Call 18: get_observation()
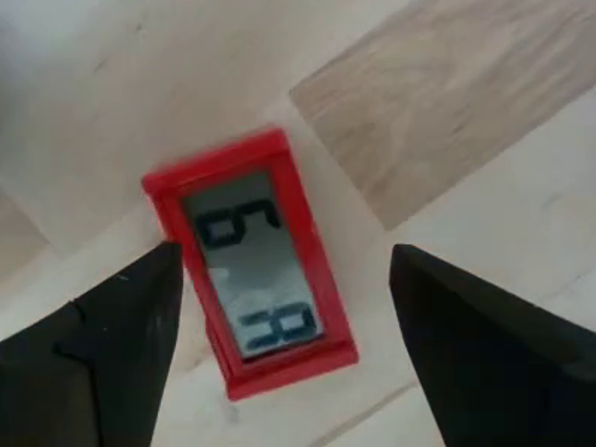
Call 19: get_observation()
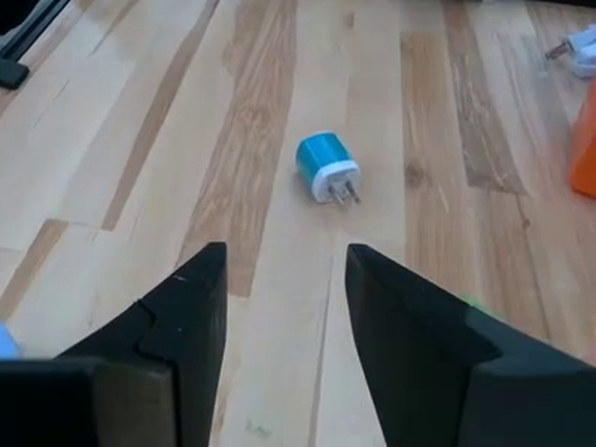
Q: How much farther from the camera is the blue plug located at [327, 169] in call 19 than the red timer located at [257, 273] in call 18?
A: 18.1 cm.
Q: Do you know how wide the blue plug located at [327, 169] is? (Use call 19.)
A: 3.3 cm.
